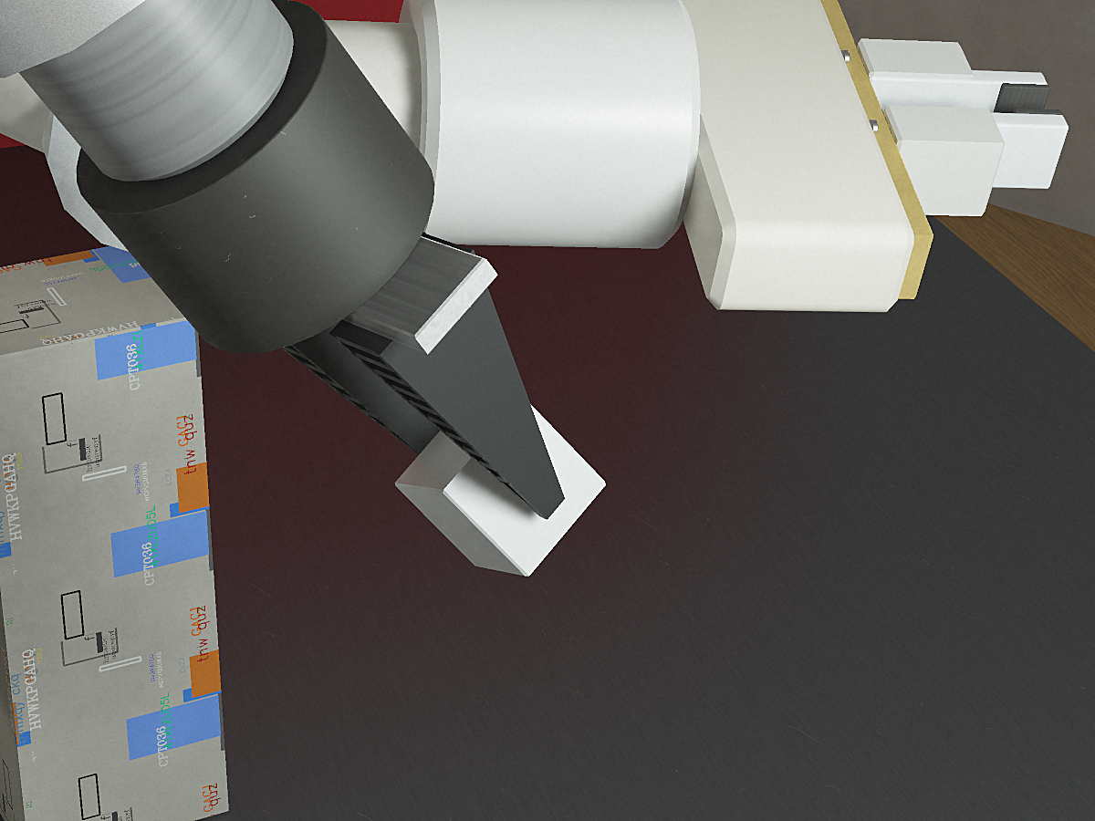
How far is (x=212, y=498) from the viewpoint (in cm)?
115.7

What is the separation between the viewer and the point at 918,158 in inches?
29.29

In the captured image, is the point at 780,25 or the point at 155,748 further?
the point at 155,748

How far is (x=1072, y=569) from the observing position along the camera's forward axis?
110.7 cm

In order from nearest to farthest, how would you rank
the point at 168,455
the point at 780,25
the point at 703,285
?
the point at 703,285 → the point at 780,25 → the point at 168,455

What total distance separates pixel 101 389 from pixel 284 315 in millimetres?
296

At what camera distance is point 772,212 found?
70.2cm

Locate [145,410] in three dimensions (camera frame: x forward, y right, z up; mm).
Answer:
(873, -130, 0)

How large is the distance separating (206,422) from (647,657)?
273mm

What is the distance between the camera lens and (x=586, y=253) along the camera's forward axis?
1384 millimetres

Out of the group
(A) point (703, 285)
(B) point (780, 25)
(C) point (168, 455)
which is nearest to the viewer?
(A) point (703, 285)

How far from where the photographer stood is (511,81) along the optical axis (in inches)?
27.87

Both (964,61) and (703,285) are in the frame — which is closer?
(703,285)

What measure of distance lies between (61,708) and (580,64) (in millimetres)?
322

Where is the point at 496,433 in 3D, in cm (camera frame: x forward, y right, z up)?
(61.7, -1.2, -0.5)

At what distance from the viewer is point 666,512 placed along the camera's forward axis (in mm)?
1148

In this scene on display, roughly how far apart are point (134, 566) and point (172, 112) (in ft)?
1.207

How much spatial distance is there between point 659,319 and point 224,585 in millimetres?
310

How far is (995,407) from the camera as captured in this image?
4.049 feet

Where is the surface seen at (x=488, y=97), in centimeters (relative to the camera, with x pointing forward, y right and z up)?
(70.6, -1.5, 8.2)

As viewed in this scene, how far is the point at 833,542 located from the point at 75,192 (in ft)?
1.661

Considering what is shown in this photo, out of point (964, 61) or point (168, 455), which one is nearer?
point (964, 61)

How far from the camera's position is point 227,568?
110.6 cm
